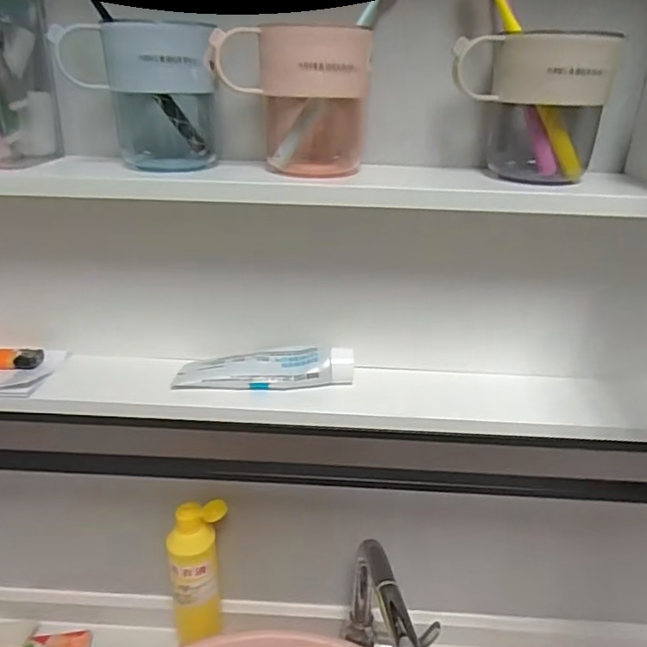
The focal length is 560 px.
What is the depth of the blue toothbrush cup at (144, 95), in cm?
44.9
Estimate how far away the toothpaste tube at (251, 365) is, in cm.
51.9
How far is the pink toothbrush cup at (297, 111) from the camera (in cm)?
43.8
